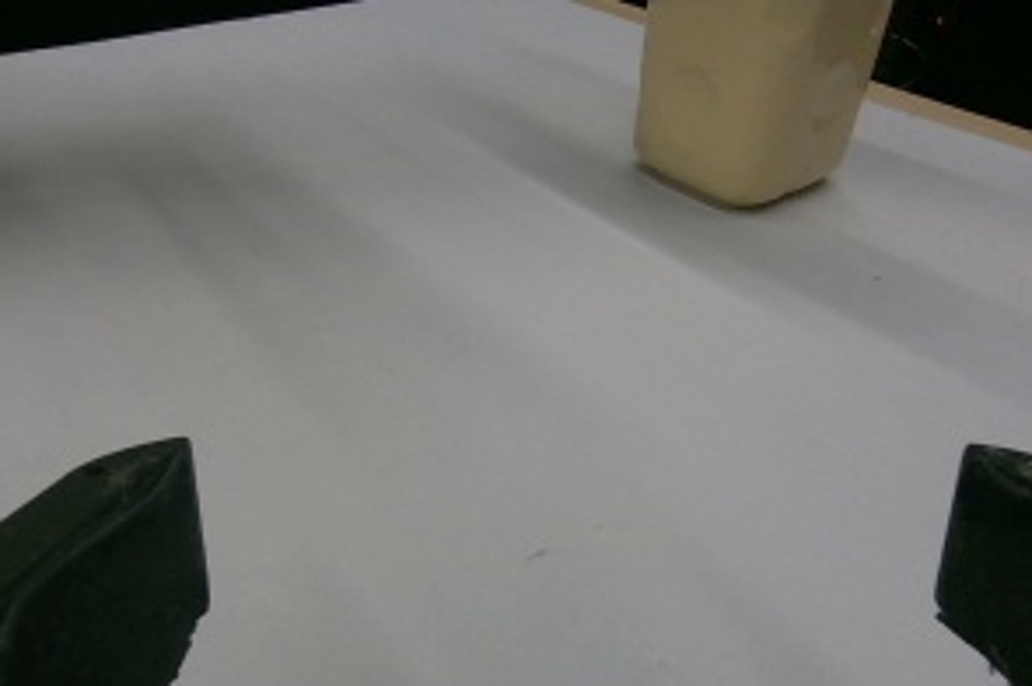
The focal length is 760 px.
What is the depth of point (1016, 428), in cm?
23.6
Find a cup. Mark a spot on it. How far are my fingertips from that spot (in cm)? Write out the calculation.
Where the fingertips would meet: at (566, 463), depth ≈ 11.2 cm
Cup: at (757, 92), depth ≈ 30.8 cm
Ahead = object depth - fingertip depth = 30.8 - 11.2 = 19.6 cm
Right of the fingertips ≈ 9.3 cm
Down from the fingertips ≈ -13.9 cm
Total distance = √(ahead² + right² + down²) = √(19.6² + 9.3² + (-13.9)²) = 25.8 cm
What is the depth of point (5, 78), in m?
0.485
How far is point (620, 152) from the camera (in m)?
0.396
